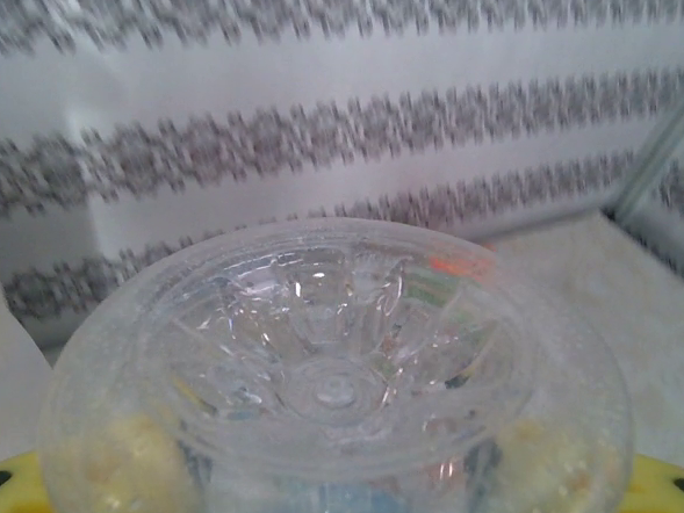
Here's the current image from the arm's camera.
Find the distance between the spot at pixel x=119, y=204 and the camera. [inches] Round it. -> 16 inches.
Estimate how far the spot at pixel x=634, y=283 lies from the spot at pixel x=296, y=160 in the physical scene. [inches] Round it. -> Looks like 21 inches.
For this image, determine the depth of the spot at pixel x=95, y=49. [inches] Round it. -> It's 13 inches away.
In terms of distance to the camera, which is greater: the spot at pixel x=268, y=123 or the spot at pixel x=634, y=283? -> The spot at pixel x=634, y=283, I'd say.
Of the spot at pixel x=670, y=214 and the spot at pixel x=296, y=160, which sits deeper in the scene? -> My answer is the spot at pixel x=670, y=214.
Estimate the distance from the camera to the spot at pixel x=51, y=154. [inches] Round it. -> The depth is 14 inches.
